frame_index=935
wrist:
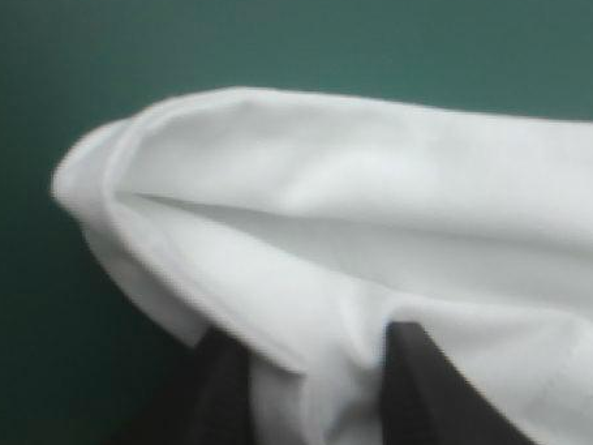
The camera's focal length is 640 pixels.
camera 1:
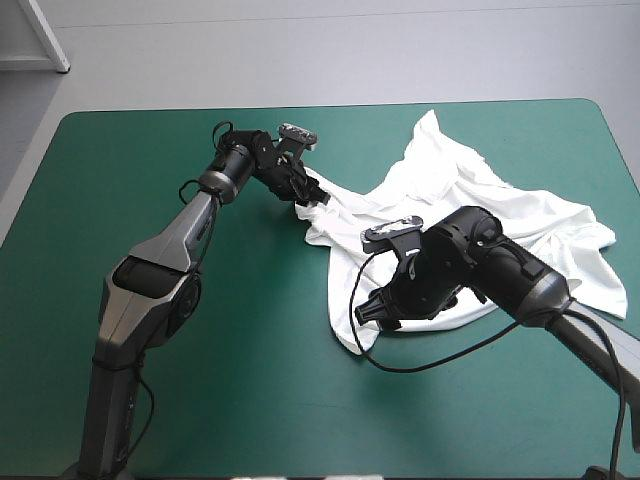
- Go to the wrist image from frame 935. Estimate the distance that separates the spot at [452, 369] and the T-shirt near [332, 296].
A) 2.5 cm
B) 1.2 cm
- A
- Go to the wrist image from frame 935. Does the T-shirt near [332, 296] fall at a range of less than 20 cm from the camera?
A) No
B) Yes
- B
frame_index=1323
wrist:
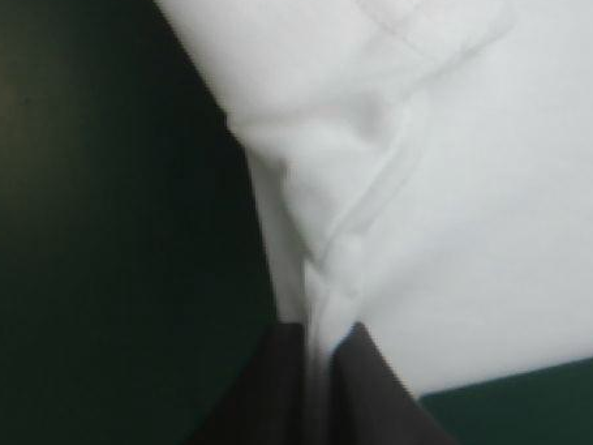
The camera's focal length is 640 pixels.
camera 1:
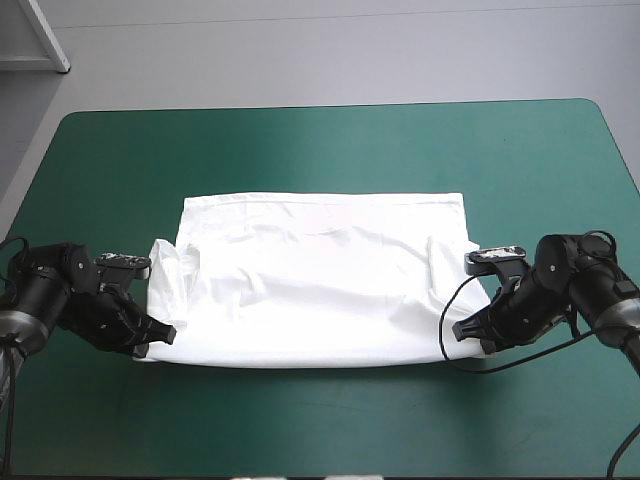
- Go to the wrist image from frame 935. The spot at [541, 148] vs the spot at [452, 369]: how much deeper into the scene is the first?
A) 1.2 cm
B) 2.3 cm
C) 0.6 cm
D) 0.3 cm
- B
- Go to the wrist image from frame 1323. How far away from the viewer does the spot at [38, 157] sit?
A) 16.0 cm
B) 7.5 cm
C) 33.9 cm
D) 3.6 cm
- A
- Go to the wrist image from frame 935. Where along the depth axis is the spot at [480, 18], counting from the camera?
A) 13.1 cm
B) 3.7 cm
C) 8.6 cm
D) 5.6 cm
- A
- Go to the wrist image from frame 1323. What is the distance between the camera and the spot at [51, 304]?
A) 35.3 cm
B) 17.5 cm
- B
